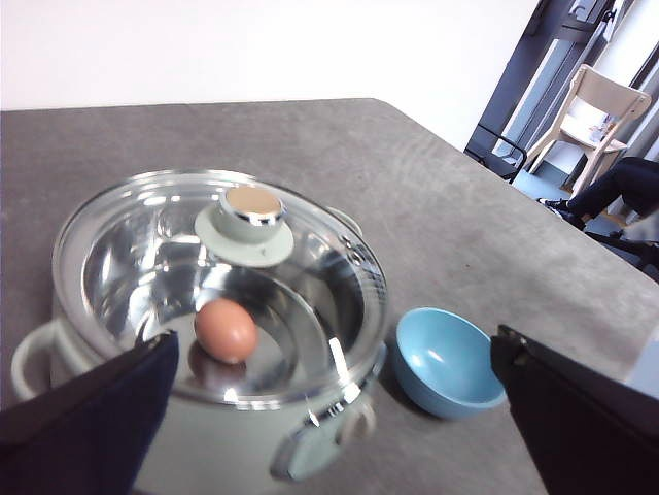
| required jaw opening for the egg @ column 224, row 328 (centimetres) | 6 |
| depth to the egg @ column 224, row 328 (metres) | 0.36 |
